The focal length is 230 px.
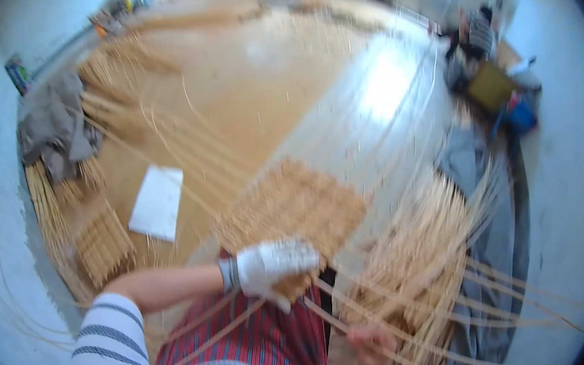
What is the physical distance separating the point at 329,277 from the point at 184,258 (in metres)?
0.665

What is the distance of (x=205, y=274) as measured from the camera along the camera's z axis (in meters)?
0.365

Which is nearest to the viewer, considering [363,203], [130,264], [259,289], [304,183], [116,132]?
[259,289]

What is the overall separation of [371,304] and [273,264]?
57.2cm

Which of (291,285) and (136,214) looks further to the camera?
(136,214)

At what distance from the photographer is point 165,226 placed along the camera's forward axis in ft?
2.903

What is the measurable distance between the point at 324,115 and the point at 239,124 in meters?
0.478

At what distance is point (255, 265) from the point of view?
391 mm

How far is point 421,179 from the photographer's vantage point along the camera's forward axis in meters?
1.106

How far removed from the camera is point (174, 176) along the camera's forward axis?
1.009m

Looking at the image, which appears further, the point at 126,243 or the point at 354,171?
the point at 354,171

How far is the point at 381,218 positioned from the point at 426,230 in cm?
23.2

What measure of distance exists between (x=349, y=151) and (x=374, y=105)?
1.609 feet

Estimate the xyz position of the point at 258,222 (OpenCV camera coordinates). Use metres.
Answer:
(-0.076, 0.092, 0.507)

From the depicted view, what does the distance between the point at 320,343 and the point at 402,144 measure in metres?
1.169

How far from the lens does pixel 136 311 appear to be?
236 mm

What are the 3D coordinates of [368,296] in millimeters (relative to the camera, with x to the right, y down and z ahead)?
(303, 440, 758)

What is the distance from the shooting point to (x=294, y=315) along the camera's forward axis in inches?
15.34

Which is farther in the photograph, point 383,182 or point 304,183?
point 383,182

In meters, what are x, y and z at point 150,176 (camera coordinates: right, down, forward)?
(-0.723, -0.028, 0.989)

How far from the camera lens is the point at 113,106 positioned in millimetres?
1084

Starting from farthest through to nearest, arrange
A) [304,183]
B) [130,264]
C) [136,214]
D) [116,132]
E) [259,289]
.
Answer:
1. [116,132]
2. [136,214]
3. [130,264]
4. [304,183]
5. [259,289]

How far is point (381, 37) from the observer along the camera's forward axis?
1.835m
